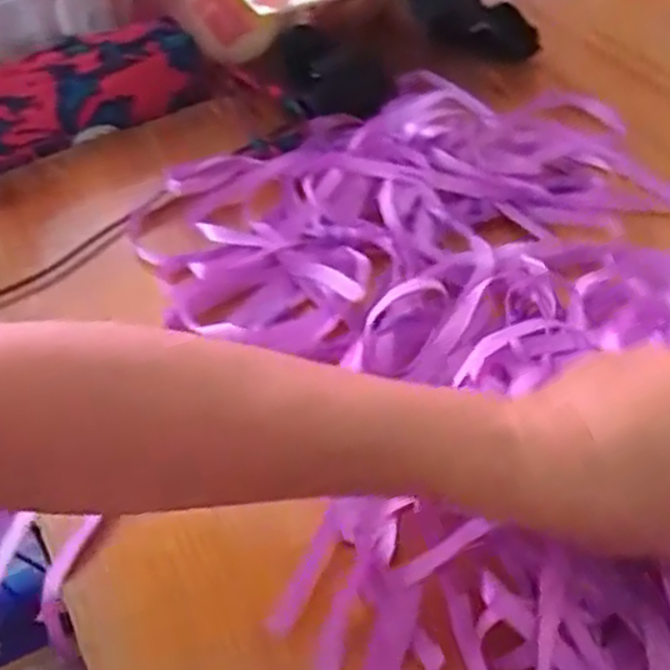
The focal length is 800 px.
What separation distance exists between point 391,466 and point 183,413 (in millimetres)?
73

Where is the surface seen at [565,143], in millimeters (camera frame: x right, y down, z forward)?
(147, -122, 499)

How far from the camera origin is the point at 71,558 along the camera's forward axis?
14.27 inches

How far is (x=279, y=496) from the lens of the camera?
11.54 inches

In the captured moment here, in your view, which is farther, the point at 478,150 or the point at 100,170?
the point at 100,170

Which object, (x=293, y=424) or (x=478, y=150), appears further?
(x=478, y=150)

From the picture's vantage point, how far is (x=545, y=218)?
482 mm

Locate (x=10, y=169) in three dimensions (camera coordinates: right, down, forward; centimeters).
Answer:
(-22.3, -11.4, 54.3)

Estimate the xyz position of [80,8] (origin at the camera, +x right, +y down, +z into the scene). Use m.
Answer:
(-0.195, -0.251, 0.599)

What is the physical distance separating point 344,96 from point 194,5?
5.91 inches

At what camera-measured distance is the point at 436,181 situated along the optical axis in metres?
0.472

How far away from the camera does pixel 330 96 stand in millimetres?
556

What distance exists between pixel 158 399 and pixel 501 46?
1.497 ft

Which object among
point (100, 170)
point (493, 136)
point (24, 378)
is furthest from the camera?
point (100, 170)

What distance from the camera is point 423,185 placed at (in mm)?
471

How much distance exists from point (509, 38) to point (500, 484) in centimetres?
44.3

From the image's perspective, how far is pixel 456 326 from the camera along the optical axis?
16.12 inches

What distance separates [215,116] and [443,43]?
0.628 ft

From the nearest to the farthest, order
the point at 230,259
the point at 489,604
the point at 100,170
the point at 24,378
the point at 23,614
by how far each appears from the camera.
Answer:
the point at 24,378 < the point at 489,604 < the point at 230,259 < the point at 100,170 < the point at 23,614

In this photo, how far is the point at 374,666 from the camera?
1.022ft

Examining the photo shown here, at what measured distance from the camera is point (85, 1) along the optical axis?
1.968 feet

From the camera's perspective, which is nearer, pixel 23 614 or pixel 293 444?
pixel 293 444

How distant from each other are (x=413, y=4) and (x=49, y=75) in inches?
11.05
